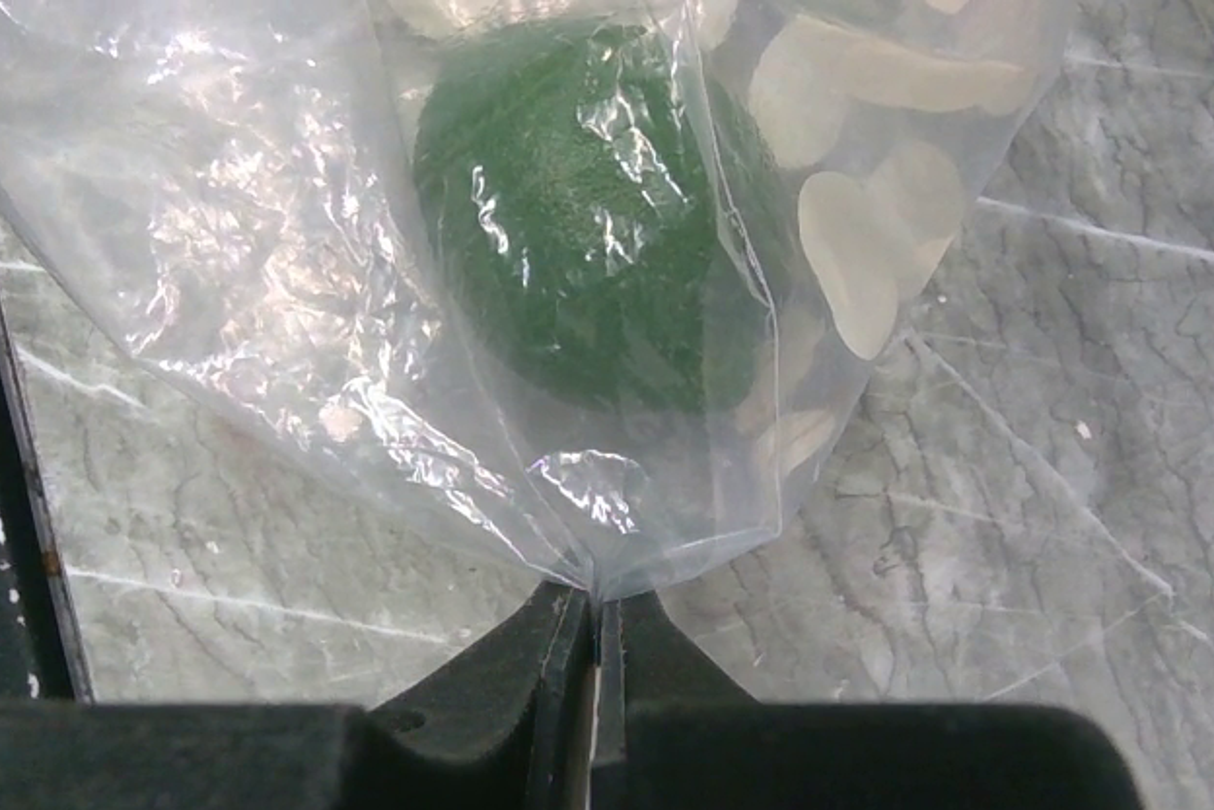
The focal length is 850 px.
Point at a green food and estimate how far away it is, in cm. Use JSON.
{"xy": [607, 300], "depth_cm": 16.1}
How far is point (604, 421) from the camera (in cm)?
16.4
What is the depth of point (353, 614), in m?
0.20
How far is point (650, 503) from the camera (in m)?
0.16
